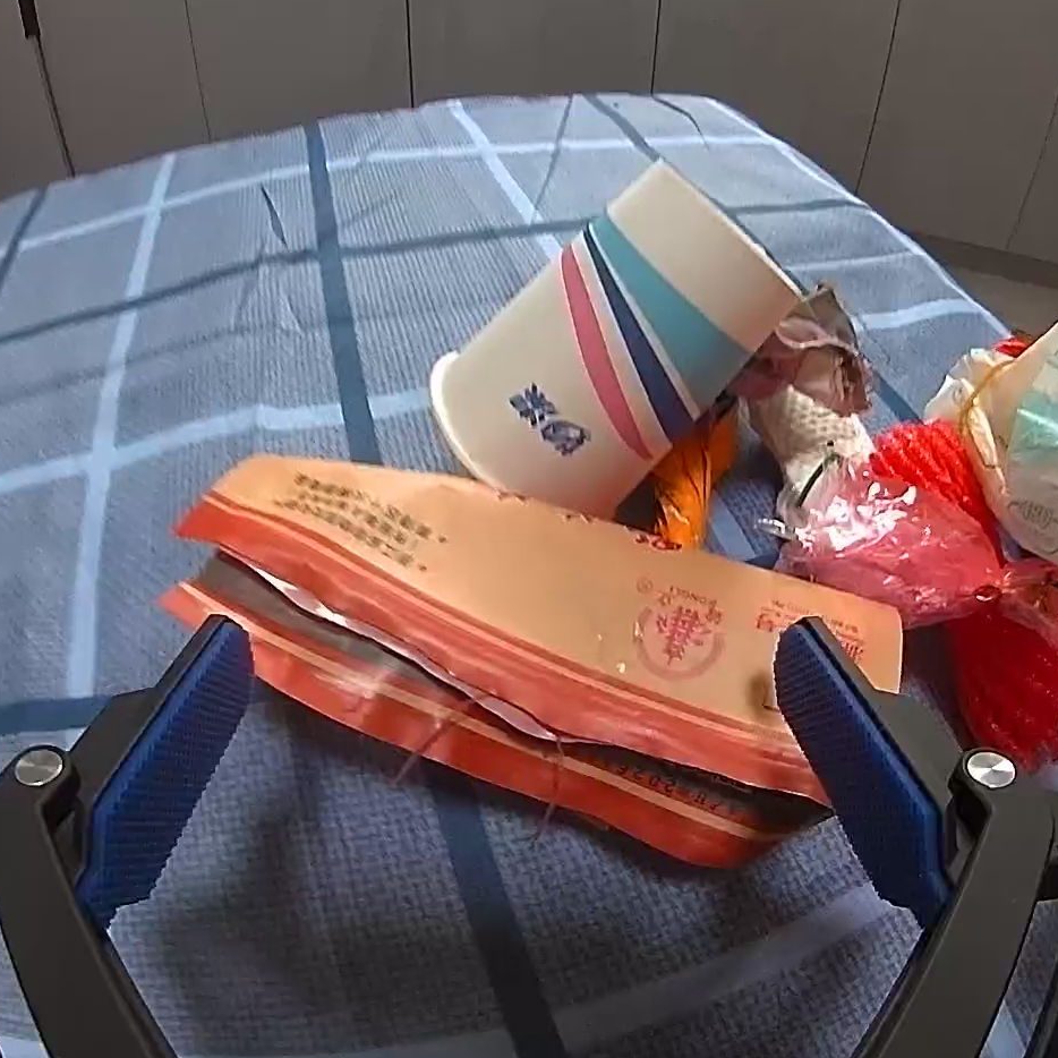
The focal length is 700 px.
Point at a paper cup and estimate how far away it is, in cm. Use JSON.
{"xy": [645, 316], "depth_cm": 15.5}
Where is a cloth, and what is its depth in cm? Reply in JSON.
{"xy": [431, 1022], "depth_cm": 11.3}
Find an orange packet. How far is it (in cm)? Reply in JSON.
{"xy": [625, 639], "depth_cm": 13.2}
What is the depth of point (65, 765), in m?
0.064
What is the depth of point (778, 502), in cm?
21.5
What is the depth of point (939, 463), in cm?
17.5
